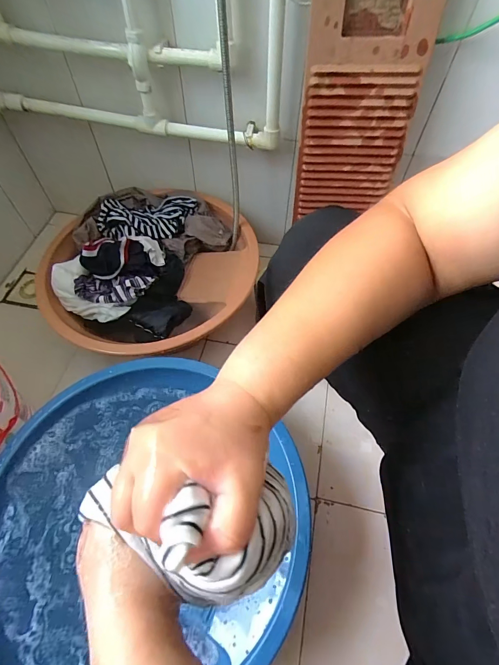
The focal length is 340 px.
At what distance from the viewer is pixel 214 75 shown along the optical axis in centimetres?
65.8

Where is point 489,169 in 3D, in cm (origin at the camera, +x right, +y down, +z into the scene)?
(14.7, -10.0, 21.1)

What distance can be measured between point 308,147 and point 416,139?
0.787ft

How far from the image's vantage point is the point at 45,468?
56.9 centimetres

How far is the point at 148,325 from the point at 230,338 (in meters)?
0.23

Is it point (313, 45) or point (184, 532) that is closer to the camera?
point (184, 532)

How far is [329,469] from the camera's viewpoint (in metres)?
0.67

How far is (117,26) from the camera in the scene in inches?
25.37

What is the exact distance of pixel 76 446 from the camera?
1.934 ft

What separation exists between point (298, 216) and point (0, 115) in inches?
30.50

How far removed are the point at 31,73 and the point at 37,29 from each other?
0.11m

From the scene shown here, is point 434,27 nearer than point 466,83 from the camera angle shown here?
Yes

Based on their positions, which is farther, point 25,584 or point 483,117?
point 483,117

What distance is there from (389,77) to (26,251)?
103.2cm

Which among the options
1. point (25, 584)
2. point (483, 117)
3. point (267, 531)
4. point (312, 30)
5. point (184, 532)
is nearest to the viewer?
point (184, 532)

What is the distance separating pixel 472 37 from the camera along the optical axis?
1.759ft

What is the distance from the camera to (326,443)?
69.3cm

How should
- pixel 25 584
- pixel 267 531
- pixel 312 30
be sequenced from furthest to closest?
pixel 312 30 → pixel 25 584 → pixel 267 531

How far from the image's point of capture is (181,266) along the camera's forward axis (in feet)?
2.61

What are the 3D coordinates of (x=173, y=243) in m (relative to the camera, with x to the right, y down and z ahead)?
(-0.180, -0.211, 0.817)

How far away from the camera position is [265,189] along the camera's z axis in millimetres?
792

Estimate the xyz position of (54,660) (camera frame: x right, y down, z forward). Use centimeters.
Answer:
(-24.9, 42.0, 44.0)

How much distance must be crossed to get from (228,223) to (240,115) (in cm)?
23.3
